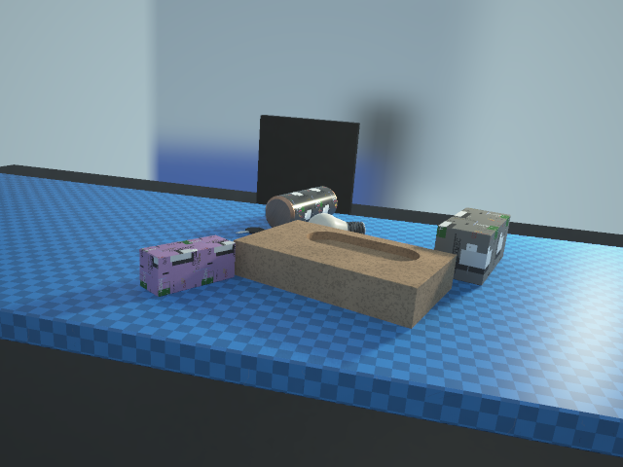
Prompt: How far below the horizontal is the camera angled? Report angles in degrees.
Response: 15 deg

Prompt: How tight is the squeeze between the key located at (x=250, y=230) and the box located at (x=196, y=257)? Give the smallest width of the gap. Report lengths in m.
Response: 0.144 metres

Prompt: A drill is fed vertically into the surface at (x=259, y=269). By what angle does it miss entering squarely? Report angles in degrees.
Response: 90 deg

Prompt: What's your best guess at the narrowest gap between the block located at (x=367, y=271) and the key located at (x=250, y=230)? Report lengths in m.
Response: 0.079 metres

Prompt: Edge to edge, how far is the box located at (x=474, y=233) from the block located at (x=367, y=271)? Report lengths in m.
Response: 0.030 metres

